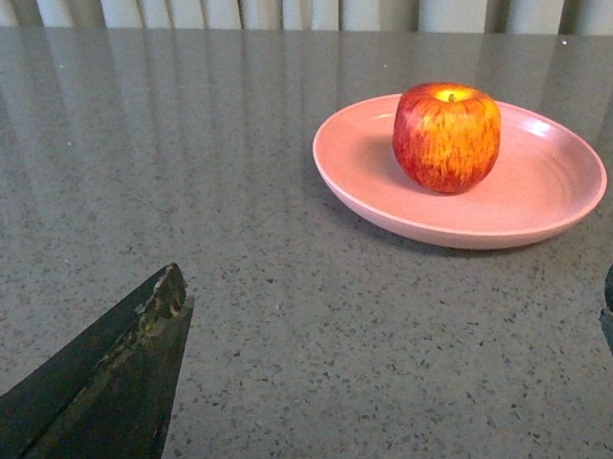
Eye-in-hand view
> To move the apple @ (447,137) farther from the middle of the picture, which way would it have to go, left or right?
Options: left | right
right
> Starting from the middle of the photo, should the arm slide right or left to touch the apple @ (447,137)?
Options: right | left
right
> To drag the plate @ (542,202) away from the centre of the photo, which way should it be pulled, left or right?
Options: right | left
right
